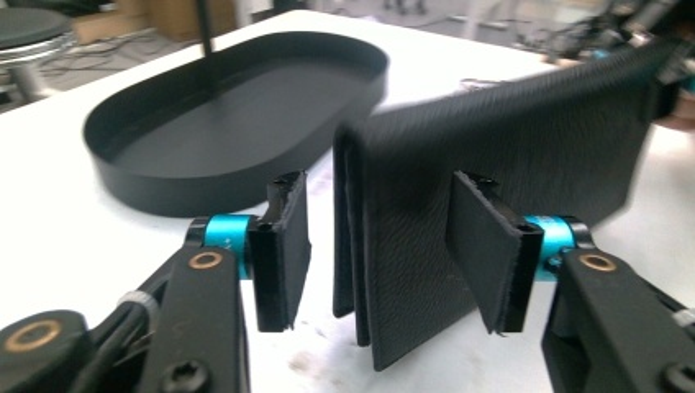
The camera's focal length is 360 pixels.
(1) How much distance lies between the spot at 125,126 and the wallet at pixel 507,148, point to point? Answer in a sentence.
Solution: The wallet at pixel 507,148 lies at a distance from the spot at 125,126 of about 274 millimetres.
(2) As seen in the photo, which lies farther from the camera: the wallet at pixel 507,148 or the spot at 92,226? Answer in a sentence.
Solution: Between the wallet at pixel 507,148 and the spot at 92,226, the one lying at greater depth is the spot at 92,226.
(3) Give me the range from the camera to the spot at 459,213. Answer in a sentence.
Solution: The spot at 459,213 lies at roughly 92 millimetres from the camera.
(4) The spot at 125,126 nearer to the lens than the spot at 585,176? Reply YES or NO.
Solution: NO.
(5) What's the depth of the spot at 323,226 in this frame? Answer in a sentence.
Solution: The camera sees the spot at 323,226 at a depth of 214 millimetres.
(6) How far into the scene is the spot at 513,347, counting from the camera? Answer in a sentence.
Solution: The z-distance from the camera to the spot at 513,347 is 162 millimetres.
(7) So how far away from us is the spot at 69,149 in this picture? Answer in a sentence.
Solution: Along the camera's viewing axis, the spot at 69,149 is 260 millimetres out.
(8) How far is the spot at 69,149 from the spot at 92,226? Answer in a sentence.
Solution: The distance of the spot at 69,149 from the spot at 92,226 is about 96 millimetres.
